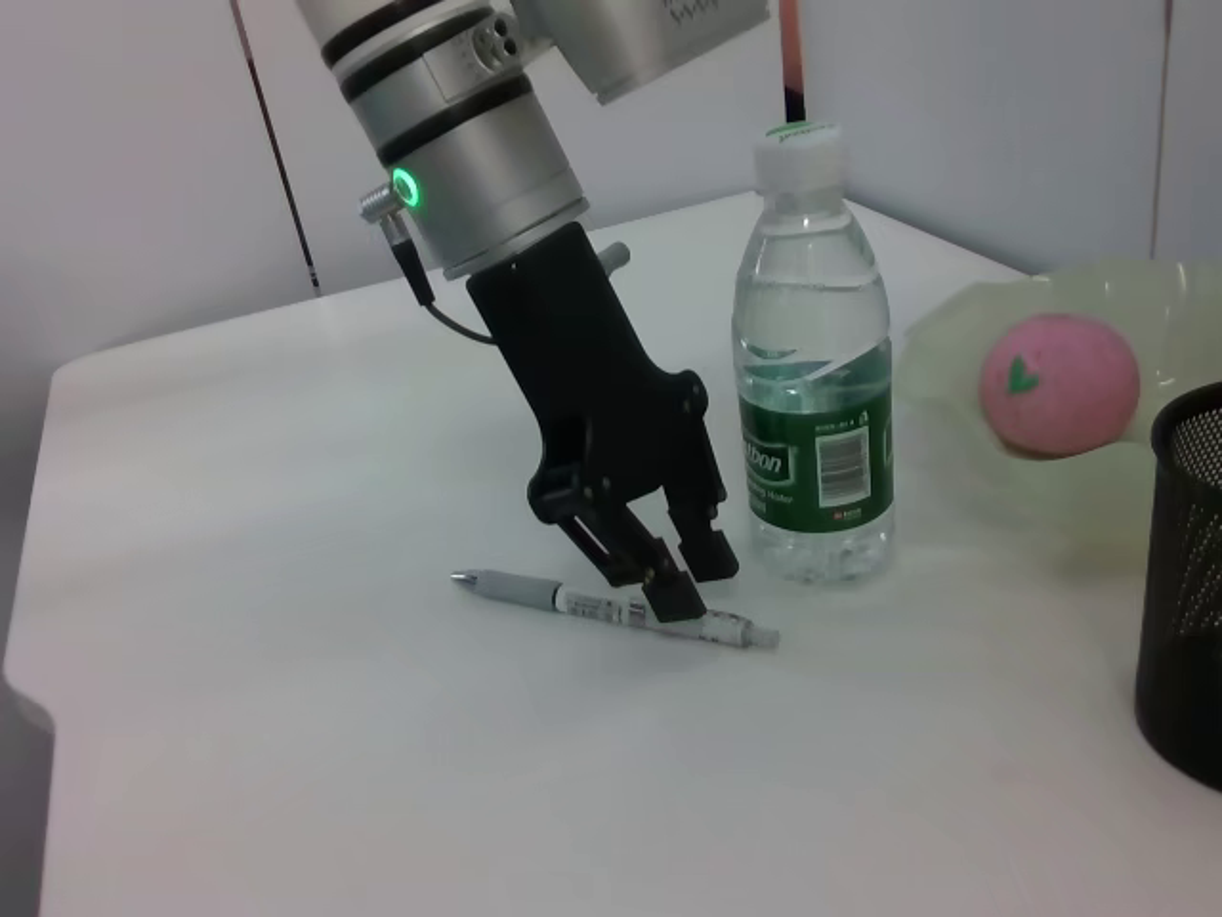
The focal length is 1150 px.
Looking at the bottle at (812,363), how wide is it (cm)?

approx. 5.7 centimeters

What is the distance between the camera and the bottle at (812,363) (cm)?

approx. 42.0 centimeters

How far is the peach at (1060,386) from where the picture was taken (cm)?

approx. 50.5 centimeters

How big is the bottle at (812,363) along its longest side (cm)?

approx. 17.7 centimeters

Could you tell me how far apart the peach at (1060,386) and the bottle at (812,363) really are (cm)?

approx. 14.8 centimeters

